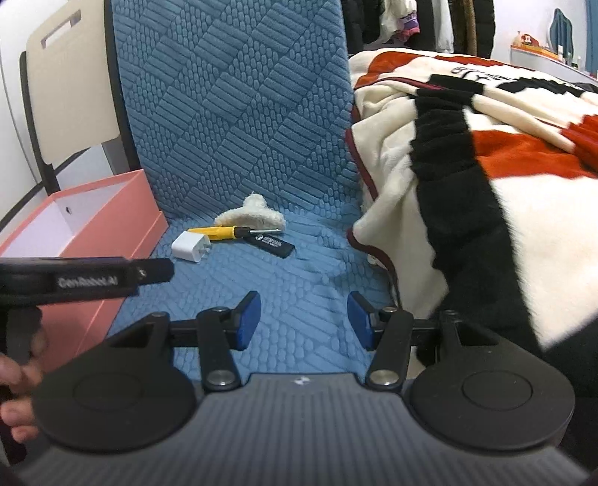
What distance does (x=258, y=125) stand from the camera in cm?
38.3

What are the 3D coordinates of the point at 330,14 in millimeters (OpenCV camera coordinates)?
(41, -292, 291)

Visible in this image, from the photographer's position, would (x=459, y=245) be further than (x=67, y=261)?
Yes

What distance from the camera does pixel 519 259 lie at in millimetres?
111

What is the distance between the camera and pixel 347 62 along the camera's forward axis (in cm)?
33.1

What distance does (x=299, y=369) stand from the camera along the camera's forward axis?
0.237 m

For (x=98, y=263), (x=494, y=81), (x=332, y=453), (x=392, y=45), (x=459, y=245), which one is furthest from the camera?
(x=392, y=45)

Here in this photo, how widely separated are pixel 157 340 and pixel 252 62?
0.378 m

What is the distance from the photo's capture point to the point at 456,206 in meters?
0.170

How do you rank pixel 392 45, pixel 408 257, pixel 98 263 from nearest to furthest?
pixel 98 263, pixel 408 257, pixel 392 45

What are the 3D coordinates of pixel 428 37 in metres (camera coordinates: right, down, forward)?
(0.667, -1.008, 1.081)

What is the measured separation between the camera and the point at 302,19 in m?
0.301

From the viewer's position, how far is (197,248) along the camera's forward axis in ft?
1.221

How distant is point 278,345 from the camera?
0.261 m

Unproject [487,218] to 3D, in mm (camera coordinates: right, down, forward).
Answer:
(112, -7, 140)

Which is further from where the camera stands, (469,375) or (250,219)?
(250,219)

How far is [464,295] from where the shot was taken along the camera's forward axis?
0.130 meters

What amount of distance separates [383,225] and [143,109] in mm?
388

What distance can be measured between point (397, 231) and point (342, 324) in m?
0.107

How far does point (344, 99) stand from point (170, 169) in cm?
29.0

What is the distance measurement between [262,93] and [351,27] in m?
1.055

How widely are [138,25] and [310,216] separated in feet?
1.395

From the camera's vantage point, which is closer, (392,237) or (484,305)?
(484,305)
